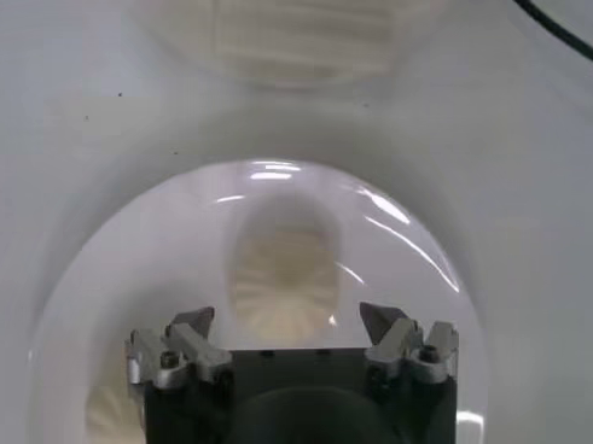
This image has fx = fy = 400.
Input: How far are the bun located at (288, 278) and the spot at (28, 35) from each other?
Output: 10.5 inches
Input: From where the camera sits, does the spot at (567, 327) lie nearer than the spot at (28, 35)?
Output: No
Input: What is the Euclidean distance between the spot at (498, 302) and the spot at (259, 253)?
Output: 7.9 inches
